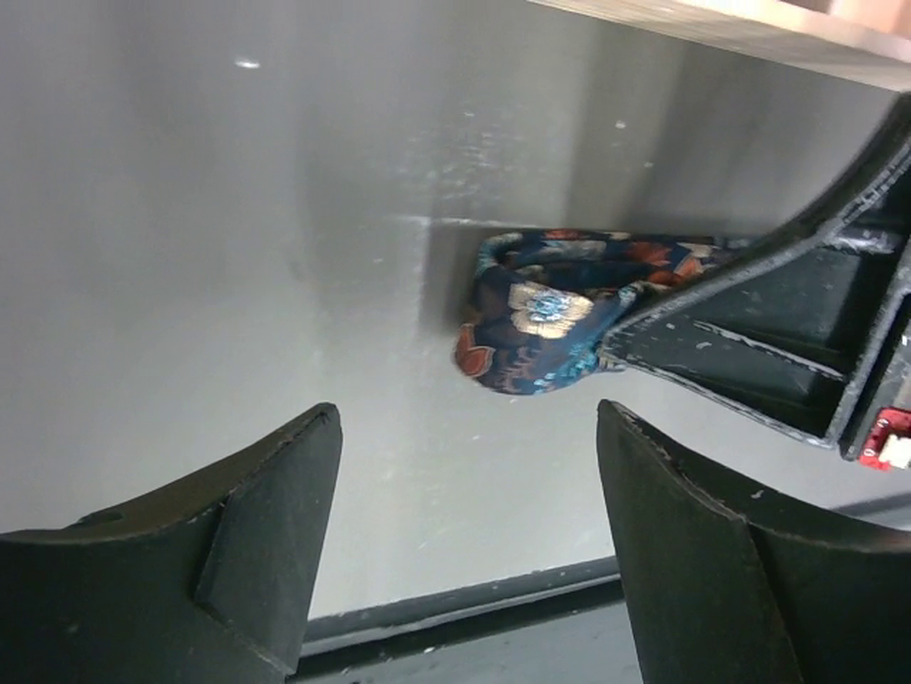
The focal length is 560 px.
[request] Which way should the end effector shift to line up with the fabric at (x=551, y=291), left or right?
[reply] Compared with the jaws, the fabric at (x=551, y=291) is off to the right.
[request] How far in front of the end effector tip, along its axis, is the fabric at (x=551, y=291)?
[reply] The fabric at (x=551, y=291) lies ahead of the gripper tips, along the gripper axis, by 5 cm.
